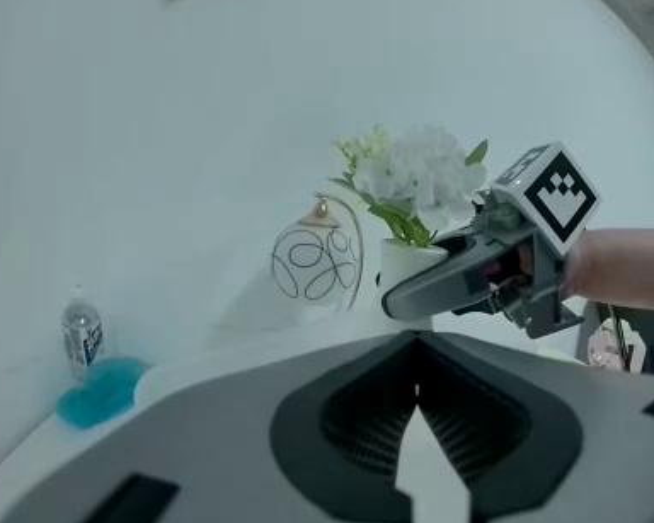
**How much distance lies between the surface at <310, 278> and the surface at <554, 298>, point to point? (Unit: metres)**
0.282 metres.

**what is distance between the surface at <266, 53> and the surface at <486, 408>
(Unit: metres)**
0.648 metres.

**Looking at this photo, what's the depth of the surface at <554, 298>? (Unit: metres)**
0.173 metres.

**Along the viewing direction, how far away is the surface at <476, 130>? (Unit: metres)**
0.500 metres.

